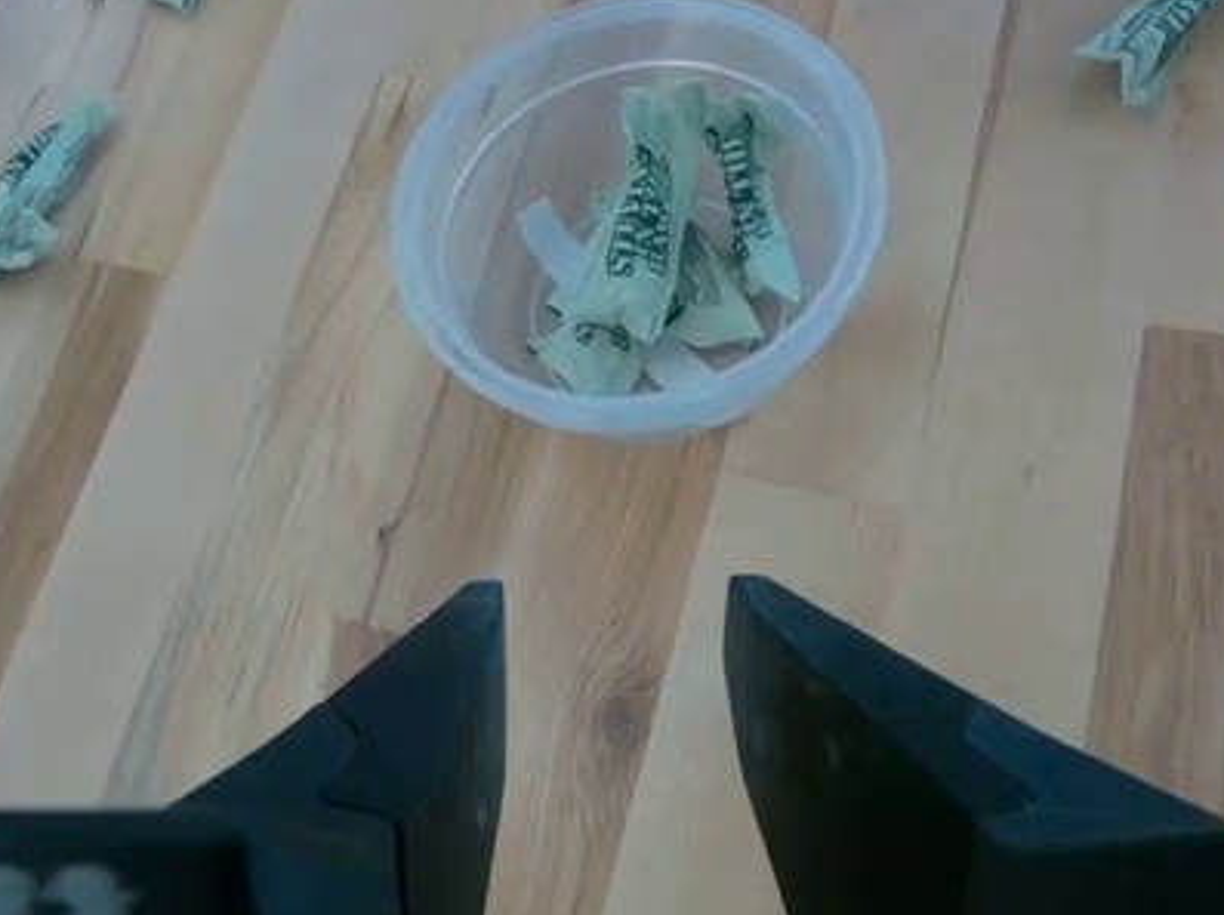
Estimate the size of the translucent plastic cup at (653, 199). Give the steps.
Real span: about 10.6 cm
Edges: (469, 384), (815, 38)
Span in pixels = sqrt((815 - 469)^2 + (384 - 38)^2) = 489 px
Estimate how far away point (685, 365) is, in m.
0.251
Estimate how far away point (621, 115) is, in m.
0.252
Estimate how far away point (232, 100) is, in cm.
32.3
